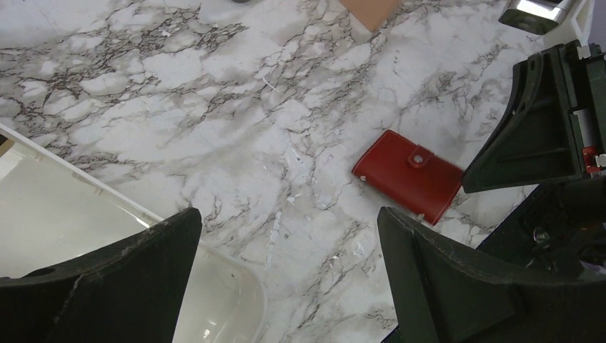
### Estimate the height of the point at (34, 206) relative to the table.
Approximately 0 millimetres.

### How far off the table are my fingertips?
Approximately 167 millimetres.

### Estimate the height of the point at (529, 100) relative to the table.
Approximately 163 millimetres.

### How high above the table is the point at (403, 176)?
Approximately 34 millimetres.

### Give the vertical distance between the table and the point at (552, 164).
Approximately 152 millimetres.

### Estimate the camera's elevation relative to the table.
Approximately 311 millimetres.

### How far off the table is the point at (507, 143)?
Approximately 138 millimetres.

